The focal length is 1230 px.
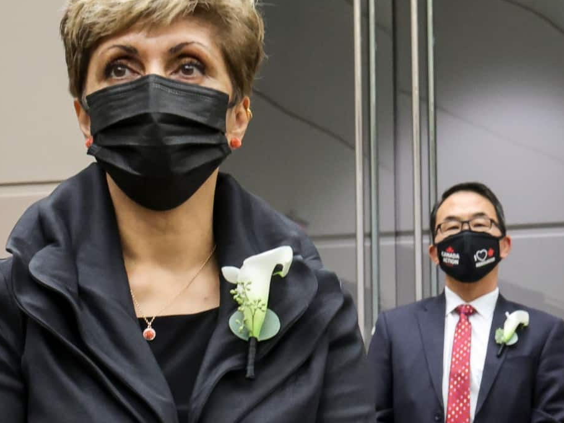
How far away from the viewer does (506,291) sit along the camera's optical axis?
5.39m

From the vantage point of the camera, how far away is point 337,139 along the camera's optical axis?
5513mm

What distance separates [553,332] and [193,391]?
290cm

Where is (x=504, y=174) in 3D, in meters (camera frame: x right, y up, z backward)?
(0.98, 0.16, -5.44)

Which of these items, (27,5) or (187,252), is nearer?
(187,252)

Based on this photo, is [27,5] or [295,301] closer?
[295,301]

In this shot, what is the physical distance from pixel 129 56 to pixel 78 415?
20.0 inches

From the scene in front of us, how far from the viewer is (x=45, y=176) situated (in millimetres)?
5243

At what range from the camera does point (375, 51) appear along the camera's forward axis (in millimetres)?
5349

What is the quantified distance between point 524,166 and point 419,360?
1.44 m

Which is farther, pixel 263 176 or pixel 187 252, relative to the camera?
pixel 263 176

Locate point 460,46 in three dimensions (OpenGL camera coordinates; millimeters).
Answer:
(793, 733, -5444)

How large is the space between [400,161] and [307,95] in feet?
1.72

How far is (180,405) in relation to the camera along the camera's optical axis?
1.64 meters

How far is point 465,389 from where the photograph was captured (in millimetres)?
4255

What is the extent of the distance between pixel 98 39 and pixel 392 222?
12.2 ft

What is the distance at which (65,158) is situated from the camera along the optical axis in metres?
5.26

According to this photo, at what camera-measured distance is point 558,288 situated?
17.5 feet

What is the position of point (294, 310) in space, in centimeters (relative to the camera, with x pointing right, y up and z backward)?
(2, -14, -172)

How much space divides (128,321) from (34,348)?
130 millimetres

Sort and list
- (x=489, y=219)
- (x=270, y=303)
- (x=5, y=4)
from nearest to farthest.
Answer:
(x=270, y=303) → (x=489, y=219) → (x=5, y=4)

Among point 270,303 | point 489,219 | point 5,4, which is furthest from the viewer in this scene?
point 5,4

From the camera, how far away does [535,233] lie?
17.8 feet
